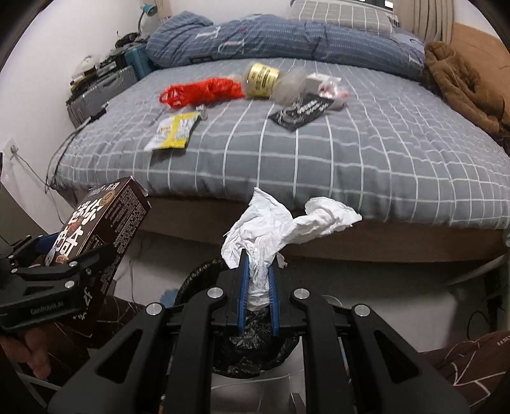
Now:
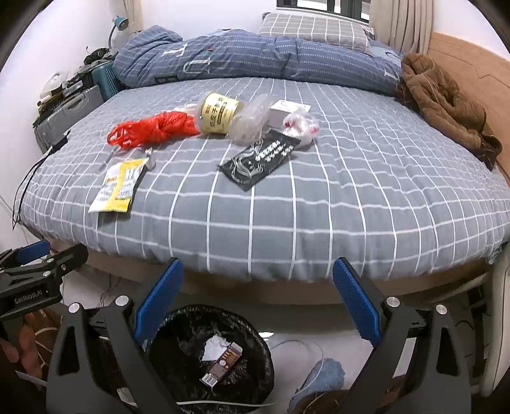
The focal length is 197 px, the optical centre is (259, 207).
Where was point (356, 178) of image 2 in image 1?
[381, 133]
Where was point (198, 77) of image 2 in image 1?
[233, 57]
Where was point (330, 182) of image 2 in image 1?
[360, 133]
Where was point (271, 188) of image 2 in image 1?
[312, 131]
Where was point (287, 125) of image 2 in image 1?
[322, 89]
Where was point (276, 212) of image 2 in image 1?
[317, 147]
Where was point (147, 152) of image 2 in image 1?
[199, 108]
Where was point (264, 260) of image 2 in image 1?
[307, 184]
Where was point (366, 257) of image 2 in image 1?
[392, 193]
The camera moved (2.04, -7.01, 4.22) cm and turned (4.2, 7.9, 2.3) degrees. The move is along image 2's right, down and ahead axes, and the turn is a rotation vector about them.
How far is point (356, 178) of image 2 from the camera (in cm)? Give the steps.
In image 1: (381, 133)
Lens distortion: too large to triangulate
Depth by eye ≈ 26.3 cm
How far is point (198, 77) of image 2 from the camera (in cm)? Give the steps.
In image 1: (233, 57)
Lens distortion: too large to triangulate
Depth by eye ≈ 78.3 cm
